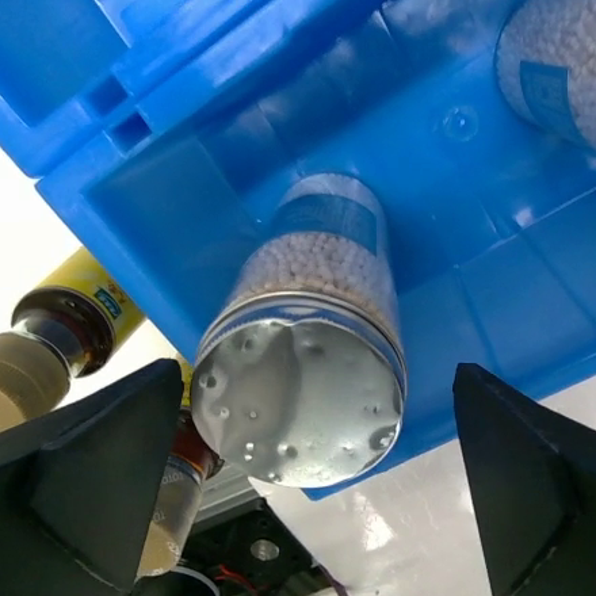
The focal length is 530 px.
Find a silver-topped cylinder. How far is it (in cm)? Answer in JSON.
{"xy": [300, 377], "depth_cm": 13.5}
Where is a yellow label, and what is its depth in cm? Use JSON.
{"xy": [80, 274], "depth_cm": 19.8}
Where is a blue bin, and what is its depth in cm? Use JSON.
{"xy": [547, 264], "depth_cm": 23.3}
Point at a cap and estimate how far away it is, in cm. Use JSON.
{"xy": [14, 379], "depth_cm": 15.1}
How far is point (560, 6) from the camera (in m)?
0.176
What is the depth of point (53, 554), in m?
0.086
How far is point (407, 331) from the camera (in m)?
0.255
